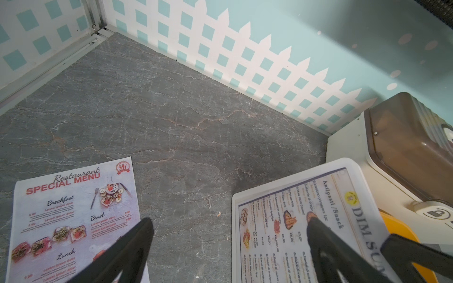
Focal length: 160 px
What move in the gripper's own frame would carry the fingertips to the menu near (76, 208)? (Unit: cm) Left: 22.3 cm, then down: 10.4 cm, then forward: 10.0 cm.
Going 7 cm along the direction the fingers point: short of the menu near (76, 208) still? Yes.
